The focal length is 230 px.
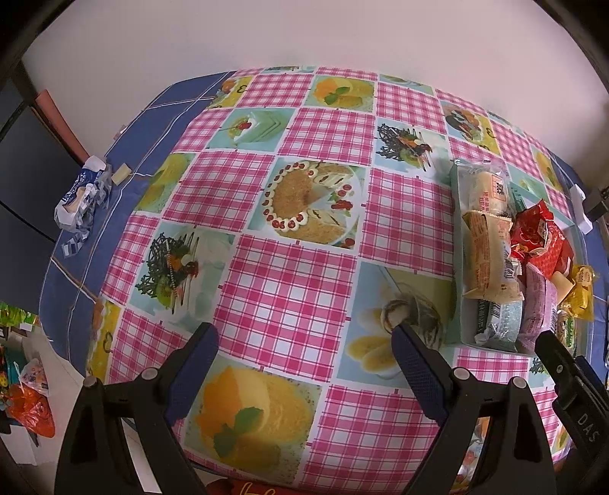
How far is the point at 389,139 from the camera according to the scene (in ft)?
0.942

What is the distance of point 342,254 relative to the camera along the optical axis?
0.758 feet

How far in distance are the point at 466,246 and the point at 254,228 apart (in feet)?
0.729

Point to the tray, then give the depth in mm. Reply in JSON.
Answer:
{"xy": [457, 267], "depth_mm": 198}

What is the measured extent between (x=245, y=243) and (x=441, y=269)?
211 mm

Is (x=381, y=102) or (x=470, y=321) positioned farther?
(x=381, y=102)

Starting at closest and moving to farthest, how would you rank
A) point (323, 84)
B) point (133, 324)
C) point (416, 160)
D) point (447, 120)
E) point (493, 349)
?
point (493, 349) → point (133, 324) → point (416, 160) → point (447, 120) → point (323, 84)

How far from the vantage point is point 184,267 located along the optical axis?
9.39 inches

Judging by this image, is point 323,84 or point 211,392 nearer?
point 211,392

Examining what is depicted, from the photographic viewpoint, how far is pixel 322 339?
0.203 meters

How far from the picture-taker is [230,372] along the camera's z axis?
0.638ft

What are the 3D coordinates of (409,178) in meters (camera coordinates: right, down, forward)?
(0.134, -0.104, 0.261)

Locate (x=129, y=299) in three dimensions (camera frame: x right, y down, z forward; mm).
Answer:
(-214, 47, 227)

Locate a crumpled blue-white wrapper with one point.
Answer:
[82,194]

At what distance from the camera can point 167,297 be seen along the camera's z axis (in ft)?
0.746

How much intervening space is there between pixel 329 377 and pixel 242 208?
0.203 m

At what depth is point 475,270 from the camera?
0.170m

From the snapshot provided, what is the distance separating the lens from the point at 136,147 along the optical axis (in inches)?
13.73

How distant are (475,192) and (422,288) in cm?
13.2
